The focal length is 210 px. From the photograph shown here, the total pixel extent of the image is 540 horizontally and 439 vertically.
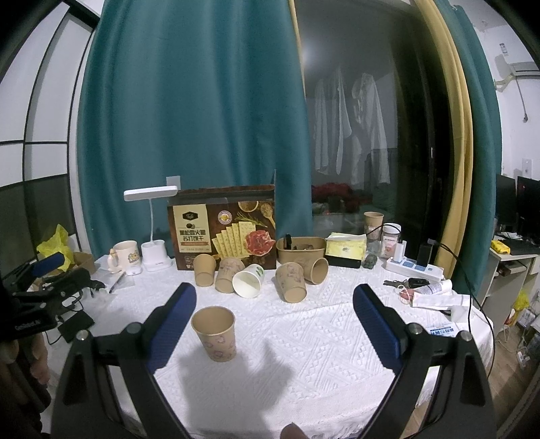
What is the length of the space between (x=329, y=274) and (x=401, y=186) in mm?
921

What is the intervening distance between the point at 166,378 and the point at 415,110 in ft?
4.96

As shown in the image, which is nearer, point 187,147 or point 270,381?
point 270,381

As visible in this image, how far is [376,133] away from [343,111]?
0.31 m

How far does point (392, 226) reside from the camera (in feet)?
2.01

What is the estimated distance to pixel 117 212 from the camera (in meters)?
0.68

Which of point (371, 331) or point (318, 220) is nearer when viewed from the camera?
point (371, 331)

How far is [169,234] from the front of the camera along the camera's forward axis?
2.359 ft

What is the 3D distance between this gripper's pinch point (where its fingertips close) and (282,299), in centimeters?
38.6

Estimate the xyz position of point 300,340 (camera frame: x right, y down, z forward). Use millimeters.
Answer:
(54, 219, 348)

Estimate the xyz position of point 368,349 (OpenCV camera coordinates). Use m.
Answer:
(0.176, 0.227, 0.302)

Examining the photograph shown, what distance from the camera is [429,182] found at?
0.86 m

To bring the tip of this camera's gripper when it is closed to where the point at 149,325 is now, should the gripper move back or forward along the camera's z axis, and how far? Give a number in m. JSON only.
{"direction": "back", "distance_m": 0.063}

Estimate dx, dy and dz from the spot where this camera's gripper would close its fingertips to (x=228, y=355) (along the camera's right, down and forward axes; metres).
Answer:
(-0.076, 0.185, 0.168)

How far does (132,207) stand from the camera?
2.200 feet

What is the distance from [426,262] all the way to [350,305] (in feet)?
0.97

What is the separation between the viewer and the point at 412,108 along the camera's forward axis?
876 millimetres

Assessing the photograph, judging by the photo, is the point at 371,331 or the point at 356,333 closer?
the point at 371,331

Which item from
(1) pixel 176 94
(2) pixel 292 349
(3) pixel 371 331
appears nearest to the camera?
(3) pixel 371 331

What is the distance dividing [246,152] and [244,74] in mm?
293

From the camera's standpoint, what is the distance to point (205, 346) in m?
0.29

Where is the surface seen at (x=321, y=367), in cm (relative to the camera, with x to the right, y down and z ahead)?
(8.1, 23.8, 28.2)

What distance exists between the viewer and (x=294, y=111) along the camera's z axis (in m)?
0.56

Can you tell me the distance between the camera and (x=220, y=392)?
0.23 meters

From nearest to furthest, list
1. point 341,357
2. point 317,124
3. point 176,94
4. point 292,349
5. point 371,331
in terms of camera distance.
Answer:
point 371,331, point 341,357, point 292,349, point 176,94, point 317,124

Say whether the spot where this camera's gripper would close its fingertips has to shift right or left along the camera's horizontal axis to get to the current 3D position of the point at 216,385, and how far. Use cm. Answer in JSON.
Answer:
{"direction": "left", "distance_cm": 9.0}

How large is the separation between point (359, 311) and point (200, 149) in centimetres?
68.2
